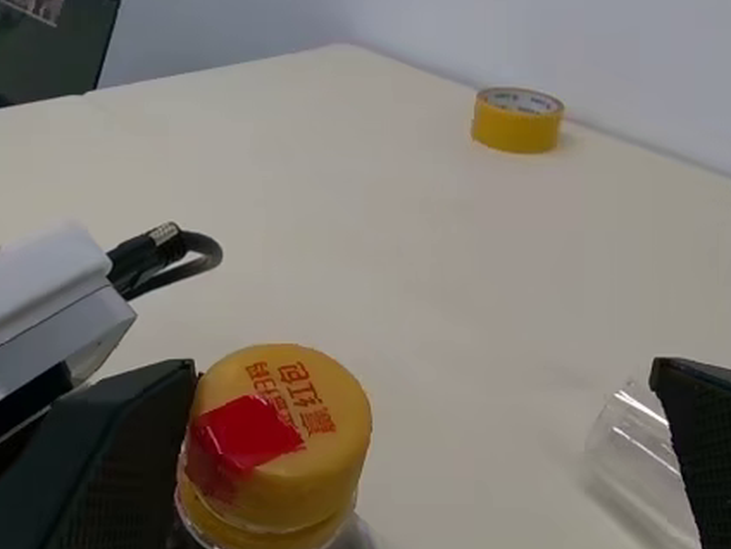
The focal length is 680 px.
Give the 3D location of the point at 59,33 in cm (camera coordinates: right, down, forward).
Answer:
(-46.0, -36.1, 103.2)

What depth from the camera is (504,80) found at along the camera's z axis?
2.764 ft

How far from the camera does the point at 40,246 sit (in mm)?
152

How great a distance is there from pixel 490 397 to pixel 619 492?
3.29 inches

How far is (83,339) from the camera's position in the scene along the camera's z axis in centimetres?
15.1

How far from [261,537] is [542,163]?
0.619 meters

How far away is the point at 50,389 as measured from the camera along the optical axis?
6.01 inches

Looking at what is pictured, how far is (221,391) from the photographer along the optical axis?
0.107 meters

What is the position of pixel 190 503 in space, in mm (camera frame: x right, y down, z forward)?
(-29, 37, 108)

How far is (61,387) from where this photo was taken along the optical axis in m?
0.156

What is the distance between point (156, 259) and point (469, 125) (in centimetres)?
60.1

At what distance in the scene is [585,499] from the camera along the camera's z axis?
0.317 meters

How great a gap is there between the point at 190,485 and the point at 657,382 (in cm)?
7.4

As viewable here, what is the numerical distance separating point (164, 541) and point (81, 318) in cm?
8.2

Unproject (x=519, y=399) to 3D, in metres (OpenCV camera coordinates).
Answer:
(0.085, 0.069, 0.373)

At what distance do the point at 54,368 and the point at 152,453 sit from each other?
78 mm

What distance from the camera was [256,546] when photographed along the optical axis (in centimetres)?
10.9

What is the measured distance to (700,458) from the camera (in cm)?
9.0

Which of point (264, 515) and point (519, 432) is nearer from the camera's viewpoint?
point (264, 515)
